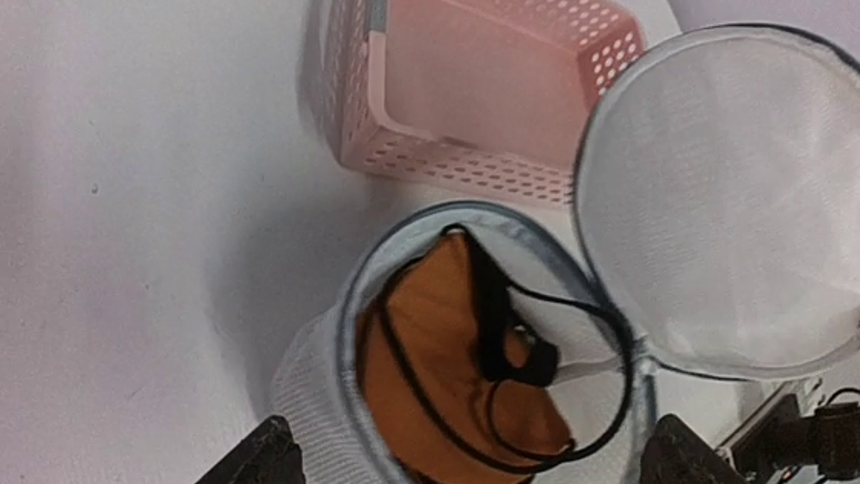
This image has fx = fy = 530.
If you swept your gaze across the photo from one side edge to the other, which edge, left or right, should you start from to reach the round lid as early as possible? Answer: right
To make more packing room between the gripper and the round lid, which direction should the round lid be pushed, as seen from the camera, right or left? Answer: right
